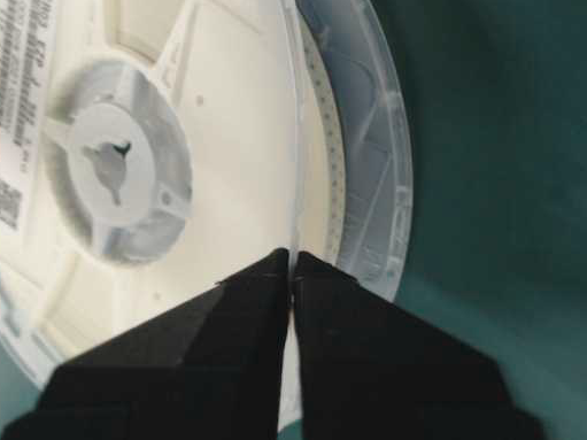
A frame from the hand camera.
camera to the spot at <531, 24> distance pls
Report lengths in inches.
About 5.9 in.
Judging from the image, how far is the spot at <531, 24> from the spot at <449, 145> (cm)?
Looks like 3.0 cm.
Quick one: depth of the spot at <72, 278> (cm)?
The depth is 23.9 cm.
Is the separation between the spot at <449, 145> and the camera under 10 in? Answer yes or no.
yes
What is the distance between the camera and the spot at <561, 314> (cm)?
I'd estimate 15.9 cm.
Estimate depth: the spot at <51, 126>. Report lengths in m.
Its depth is about 0.231 m.
